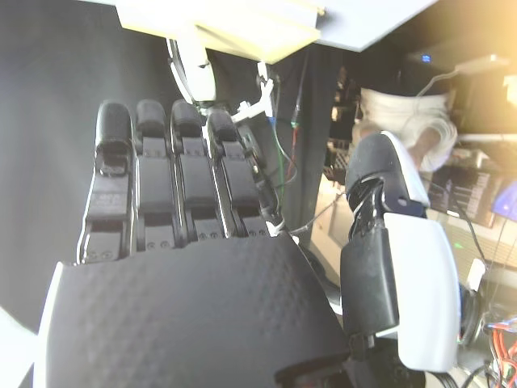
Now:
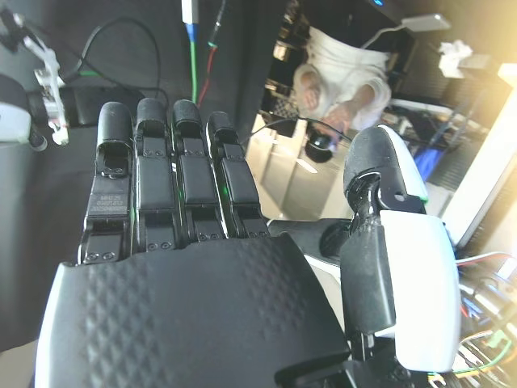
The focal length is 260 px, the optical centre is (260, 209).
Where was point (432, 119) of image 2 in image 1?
[512, 147]
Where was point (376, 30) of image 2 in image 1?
[429, 79]
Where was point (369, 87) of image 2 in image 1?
[432, 129]
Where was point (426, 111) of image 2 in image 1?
[503, 141]
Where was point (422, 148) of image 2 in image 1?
[508, 179]
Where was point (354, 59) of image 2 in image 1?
[410, 107]
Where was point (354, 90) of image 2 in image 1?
[416, 134]
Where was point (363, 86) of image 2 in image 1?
[426, 130]
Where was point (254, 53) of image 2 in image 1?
[313, 123]
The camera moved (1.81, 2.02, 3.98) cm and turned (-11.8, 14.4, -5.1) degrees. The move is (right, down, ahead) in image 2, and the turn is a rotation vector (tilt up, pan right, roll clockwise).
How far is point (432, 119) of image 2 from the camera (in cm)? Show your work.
In image 1: (512, 147)
Lens distortion: too large to triangulate
Depth: about 136.5 cm
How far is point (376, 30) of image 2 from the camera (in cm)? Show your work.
In image 1: (429, 79)
Lens distortion: too large to triangulate
Depth: about 101.2 cm
